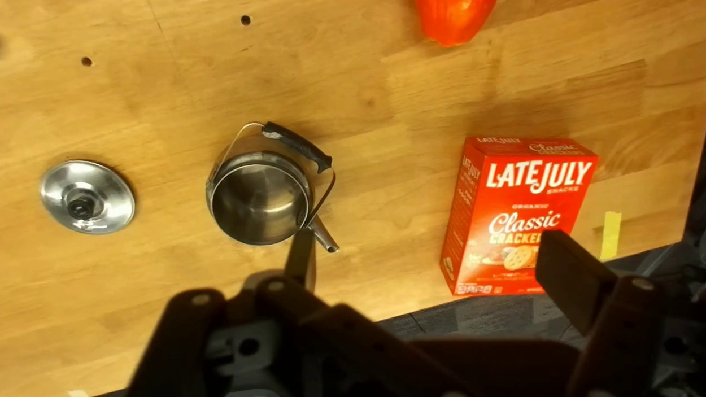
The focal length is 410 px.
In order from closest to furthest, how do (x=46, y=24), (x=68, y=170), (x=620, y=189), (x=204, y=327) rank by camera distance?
(x=204, y=327) → (x=46, y=24) → (x=68, y=170) → (x=620, y=189)

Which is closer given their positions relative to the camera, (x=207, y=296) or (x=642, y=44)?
(x=207, y=296)

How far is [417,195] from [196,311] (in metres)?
0.44

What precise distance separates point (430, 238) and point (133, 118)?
0.38 m

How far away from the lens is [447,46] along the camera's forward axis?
412 millimetres

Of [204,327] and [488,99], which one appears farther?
[488,99]

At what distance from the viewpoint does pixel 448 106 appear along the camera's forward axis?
470 mm

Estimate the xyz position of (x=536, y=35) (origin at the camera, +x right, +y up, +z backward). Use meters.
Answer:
(0.196, 0.174, -0.443)

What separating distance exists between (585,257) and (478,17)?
31.7cm

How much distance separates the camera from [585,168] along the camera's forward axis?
0.46m

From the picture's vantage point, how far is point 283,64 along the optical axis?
42.6 cm

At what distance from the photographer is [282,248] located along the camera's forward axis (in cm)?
53.7

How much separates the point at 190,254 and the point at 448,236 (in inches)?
13.11

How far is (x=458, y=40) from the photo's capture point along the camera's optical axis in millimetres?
405

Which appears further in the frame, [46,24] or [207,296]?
[46,24]

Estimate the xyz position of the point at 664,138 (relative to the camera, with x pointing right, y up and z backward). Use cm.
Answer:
(39.4, 7.6, -52.5)

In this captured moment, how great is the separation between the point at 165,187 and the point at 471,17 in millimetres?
371

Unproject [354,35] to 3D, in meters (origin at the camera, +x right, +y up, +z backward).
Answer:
(0.001, 0.166, -0.421)

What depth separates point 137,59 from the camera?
408 millimetres

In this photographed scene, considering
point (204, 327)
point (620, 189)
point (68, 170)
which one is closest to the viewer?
point (204, 327)

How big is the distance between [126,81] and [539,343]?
44.5 cm

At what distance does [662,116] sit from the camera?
509 millimetres

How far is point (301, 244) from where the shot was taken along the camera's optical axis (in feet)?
0.47
